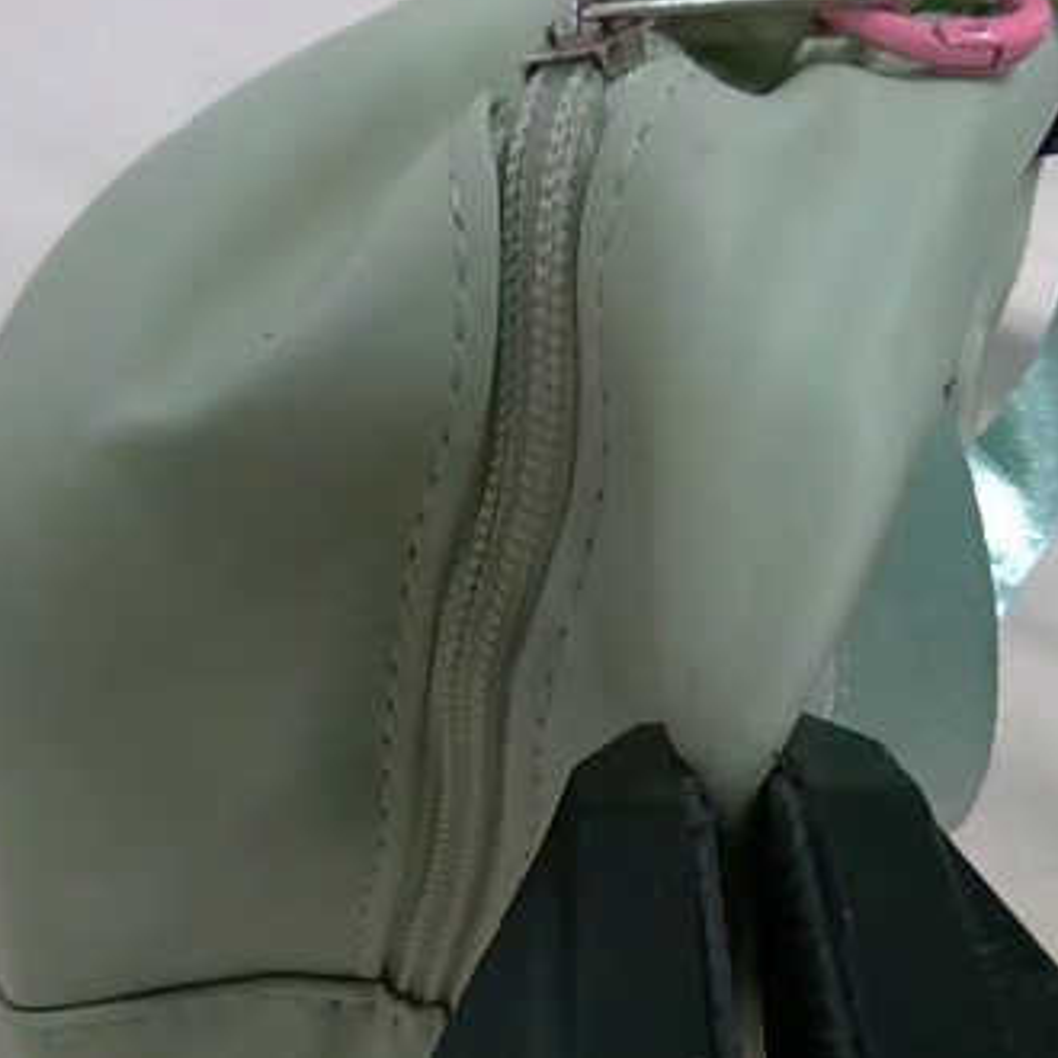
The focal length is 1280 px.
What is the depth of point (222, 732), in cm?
11.6
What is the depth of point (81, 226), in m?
0.11
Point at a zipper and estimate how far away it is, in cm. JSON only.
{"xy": [556, 117], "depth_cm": 9.8}
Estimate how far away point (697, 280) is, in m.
0.09
